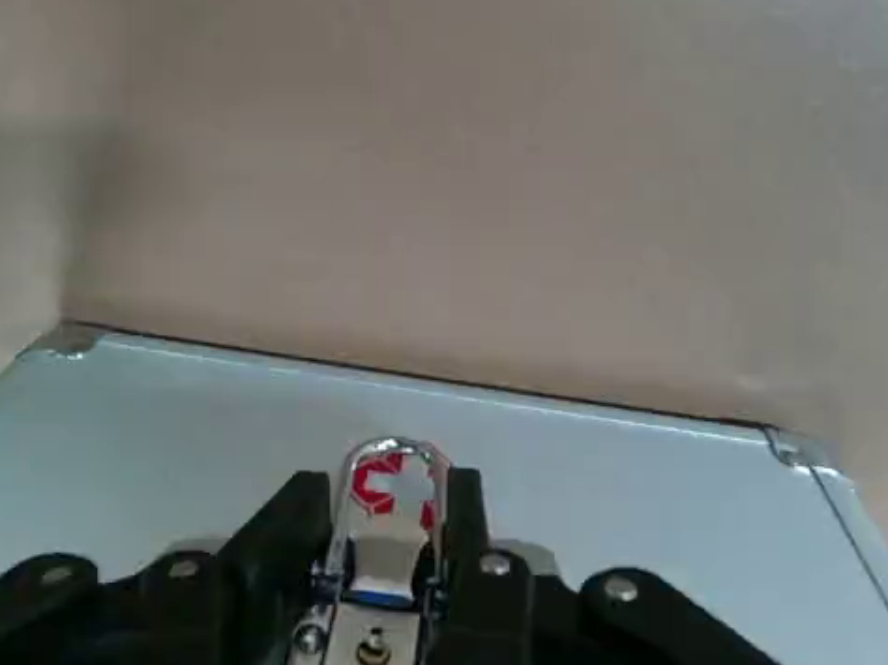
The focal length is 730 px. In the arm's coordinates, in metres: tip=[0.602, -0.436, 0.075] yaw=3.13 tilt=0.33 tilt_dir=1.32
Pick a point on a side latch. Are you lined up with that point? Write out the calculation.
Side latch: at (386, 487)
Where the gripper would land: (384, 506)
Offset right in the picture ≈ -0.001 m
Offset up in the picture ≈ -0.005 m (as if seen from straight overhead; perspective puts the point's pixel above the landing spot)
Picture right, in the arm's axes = (cos(yaw), sin(yaw)) = (cos(3.13), sin(3.13)) = (-1.000, 0.012)
Picture up, in the arm's axes = (-sin(yaw), cos(yaw)) = (-0.012, -1.000)
Move = offset right · picture right + offset up · picture up = -0.001 · (-1.000, 0.012) + (-0.005) · (-0.012, -1.000) = (0.001, 0.005) m
New position = tip + move = (0.602, -0.436) + (0.001, 0.005) = (0.603, -0.431) m
Length of the move = √(0.001² + 0.005²) = 0.005 m
Lined up (within 0.02 m)? 0.005 < 0.02, so yes
